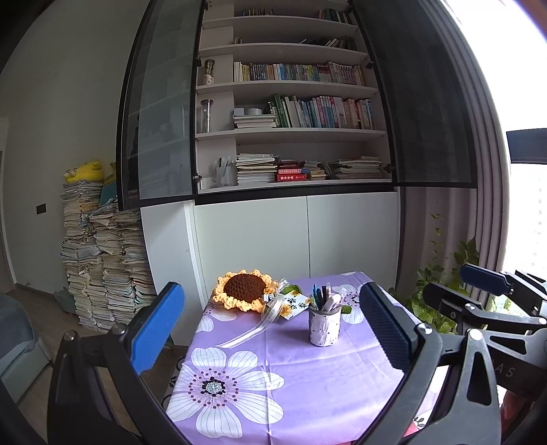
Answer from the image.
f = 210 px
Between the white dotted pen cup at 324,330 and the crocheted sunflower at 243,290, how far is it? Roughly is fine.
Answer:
28 cm
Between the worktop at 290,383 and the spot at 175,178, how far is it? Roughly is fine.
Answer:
74 cm
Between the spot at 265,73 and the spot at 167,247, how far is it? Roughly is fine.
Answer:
107 cm
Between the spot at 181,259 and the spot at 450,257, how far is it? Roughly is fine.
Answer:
120 cm
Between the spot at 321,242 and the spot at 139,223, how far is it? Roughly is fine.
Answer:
91 cm
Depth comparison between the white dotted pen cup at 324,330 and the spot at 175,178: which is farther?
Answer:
the spot at 175,178
